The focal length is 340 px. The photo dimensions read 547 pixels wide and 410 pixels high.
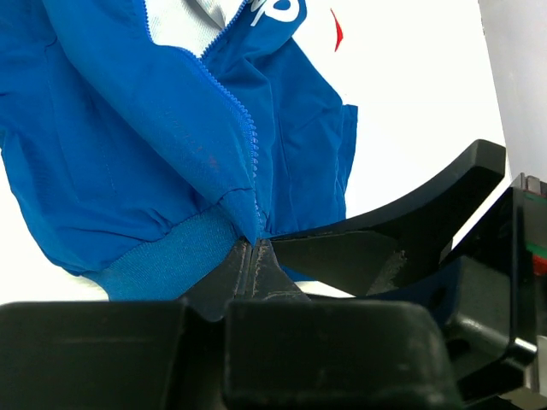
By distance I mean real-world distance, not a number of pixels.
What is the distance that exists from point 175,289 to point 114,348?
0.569ft

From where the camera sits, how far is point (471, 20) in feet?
1.70

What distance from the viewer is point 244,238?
0.466 feet

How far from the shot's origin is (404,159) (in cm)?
43.2

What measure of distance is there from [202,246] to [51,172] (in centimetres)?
10.8

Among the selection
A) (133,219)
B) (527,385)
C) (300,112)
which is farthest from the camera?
(300,112)

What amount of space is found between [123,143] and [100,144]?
0.01m

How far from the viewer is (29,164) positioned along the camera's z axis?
0.21 metres

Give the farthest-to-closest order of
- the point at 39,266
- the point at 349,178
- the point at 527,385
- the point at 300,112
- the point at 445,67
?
the point at 445,67, the point at 349,178, the point at 300,112, the point at 39,266, the point at 527,385

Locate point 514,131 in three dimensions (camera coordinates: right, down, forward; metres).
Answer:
(0.414, -0.128, 0.556)

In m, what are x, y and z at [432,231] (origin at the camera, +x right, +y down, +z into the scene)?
(0.068, 0.009, 0.136)

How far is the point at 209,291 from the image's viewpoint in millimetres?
86

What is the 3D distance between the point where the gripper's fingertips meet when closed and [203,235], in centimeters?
6.0

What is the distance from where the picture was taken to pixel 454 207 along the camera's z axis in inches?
4.94

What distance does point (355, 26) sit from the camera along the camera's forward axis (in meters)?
0.42

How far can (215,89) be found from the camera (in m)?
0.18

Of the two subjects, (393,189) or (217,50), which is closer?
(217,50)

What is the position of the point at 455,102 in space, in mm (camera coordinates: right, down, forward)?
(275, -155, 485)

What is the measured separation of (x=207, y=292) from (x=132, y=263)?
0.440 ft

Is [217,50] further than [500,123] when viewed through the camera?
No

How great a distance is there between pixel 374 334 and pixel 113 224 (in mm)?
200

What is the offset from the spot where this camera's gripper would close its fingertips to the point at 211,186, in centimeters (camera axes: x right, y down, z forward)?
(-2.1, -2.7, 1.0)

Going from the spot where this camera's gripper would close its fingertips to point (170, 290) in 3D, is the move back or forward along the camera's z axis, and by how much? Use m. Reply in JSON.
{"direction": "forward", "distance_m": 0.048}

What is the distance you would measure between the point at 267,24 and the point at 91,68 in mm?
171

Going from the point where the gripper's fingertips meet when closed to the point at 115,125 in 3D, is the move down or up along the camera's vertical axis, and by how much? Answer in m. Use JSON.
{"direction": "up", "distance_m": 0.070}

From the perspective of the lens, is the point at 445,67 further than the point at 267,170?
Yes

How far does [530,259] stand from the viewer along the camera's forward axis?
0.08 m
